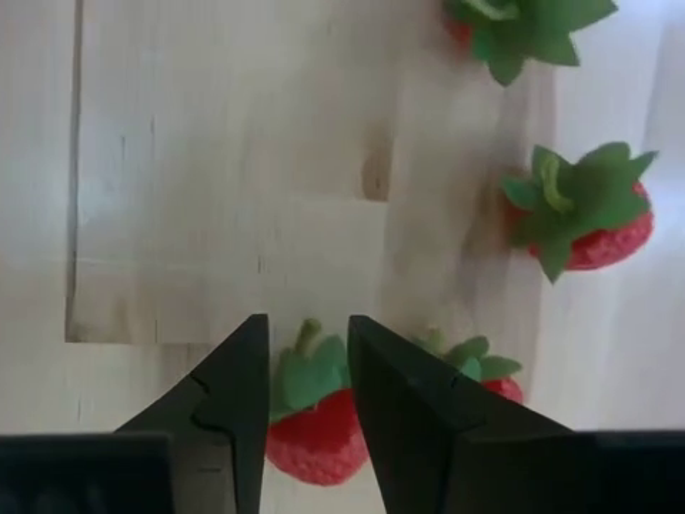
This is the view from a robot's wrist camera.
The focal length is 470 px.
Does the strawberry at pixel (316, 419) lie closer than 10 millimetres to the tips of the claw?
Nope
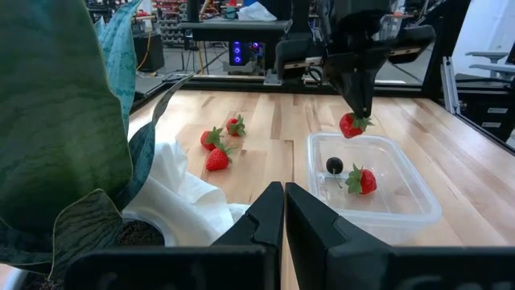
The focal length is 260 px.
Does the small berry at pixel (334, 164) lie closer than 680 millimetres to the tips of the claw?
Yep
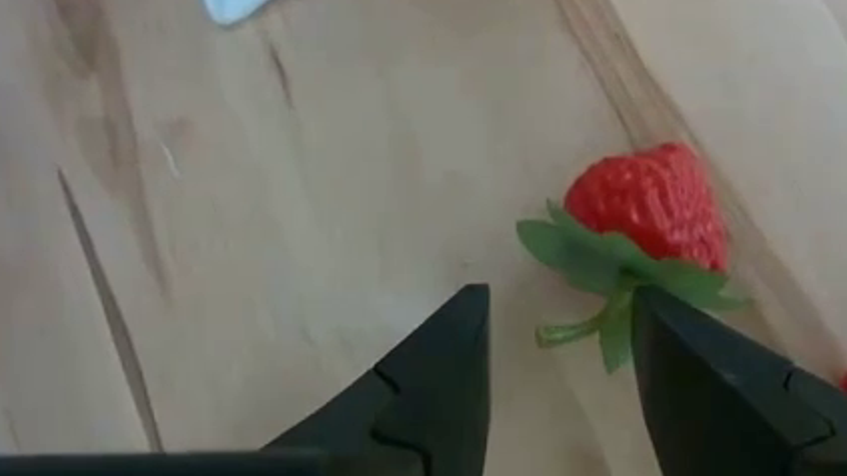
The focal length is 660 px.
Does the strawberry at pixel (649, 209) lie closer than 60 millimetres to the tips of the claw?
Yep
